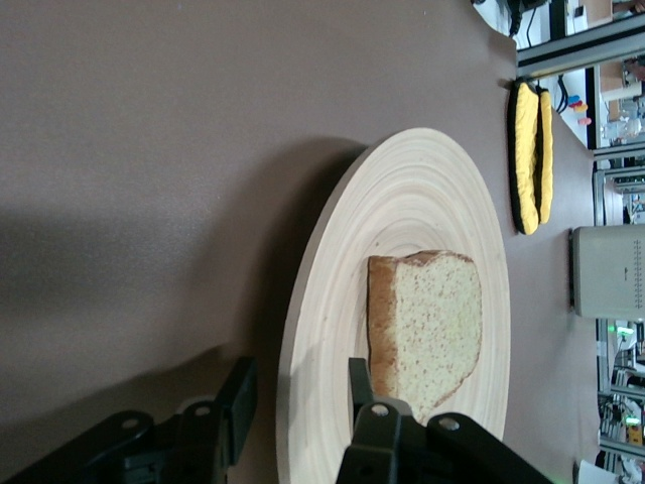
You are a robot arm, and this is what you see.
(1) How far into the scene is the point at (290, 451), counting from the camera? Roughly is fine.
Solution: 160 mm
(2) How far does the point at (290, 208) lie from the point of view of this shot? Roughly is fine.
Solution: 220 mm
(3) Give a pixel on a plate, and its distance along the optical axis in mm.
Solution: (403, 192), 260 mm
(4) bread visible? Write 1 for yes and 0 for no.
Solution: 1
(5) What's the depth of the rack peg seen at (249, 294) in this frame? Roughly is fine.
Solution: no rack peg in this image
